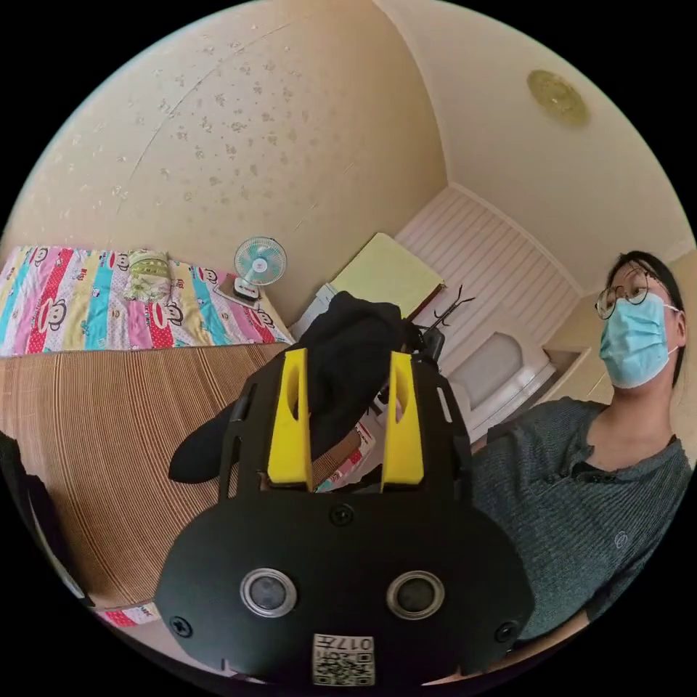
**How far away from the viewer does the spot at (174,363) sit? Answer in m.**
About 0.686m.

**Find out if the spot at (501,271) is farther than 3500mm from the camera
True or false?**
False.

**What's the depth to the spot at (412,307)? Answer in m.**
About 2.230m.

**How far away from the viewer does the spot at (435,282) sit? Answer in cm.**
About 213.8cm.

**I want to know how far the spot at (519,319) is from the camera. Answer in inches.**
About 79.2in.

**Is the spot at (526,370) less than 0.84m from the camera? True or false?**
False.

